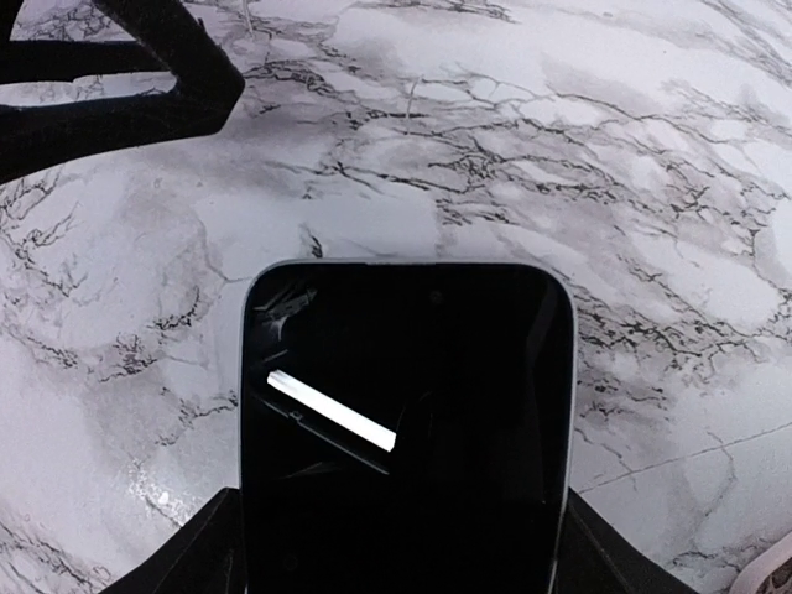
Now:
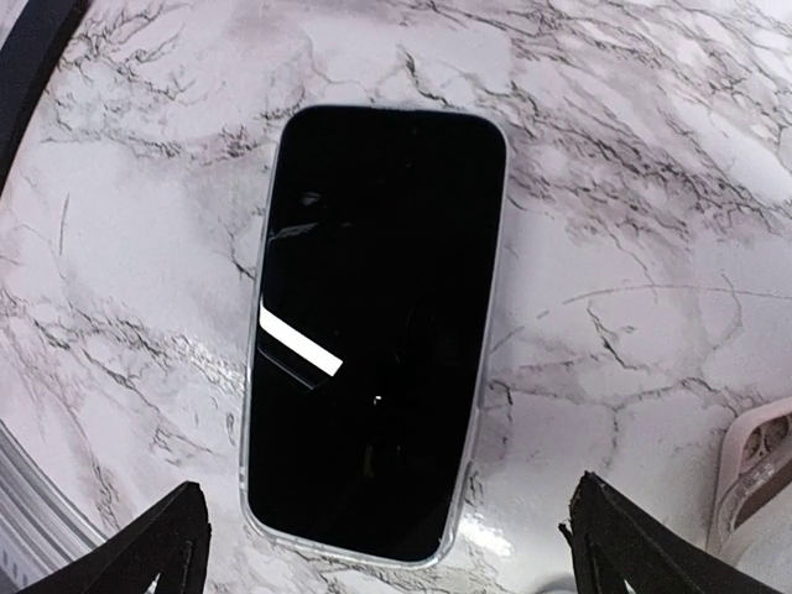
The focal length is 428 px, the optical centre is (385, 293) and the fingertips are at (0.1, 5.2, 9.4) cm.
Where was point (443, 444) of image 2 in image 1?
out of view
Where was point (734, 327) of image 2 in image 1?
[727, 483]
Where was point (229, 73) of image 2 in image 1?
[121, 268]
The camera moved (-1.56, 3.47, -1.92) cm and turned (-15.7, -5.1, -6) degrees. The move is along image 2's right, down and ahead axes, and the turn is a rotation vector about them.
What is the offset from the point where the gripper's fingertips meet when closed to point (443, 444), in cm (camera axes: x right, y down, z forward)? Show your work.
In image 1: out of view, so can't triangulate
Depth ≈ 12.3 cm
Right of the camera ≈ 1.7 cm
Down from the camera ≈ 4.6 cm
From the fingertips = (right, down, depth) − fingertips = (1.7, 4.6, 12.3) − (0.1, 5.2, 9.4) = (1.6, -0.6, 2.9) cm
Between the fingers? no
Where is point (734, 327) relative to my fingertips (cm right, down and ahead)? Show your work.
In image 1: (727, 483)
Lens distortion: too large to triangulate
Depth ≈ 12.6 cm
Right of the camera ≈ 13.4 cm
Down from the camera ≈ 1.3 cm
From the fingertips = (right, down, depth) − fingertips = (13.4, 1.3, 12.6) − (0.1, 5.2, 9.4) = (13.3, -3.9, 3.2) cm
Between the fingers? no
